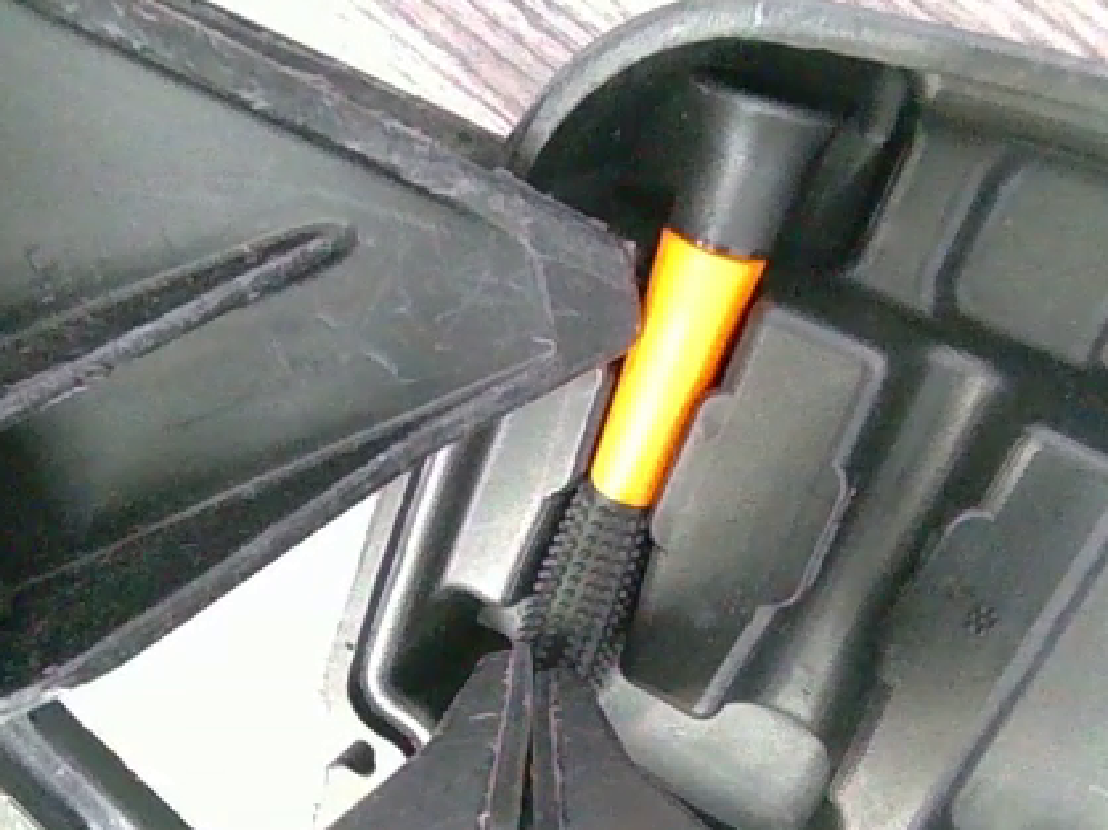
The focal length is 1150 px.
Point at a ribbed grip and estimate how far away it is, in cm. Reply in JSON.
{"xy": [597, 552], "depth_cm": 13.8}
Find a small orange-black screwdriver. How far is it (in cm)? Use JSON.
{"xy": [754, 139], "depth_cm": 11.3}
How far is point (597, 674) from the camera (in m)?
0.14
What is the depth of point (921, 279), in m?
0.12
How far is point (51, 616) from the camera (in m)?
0.10
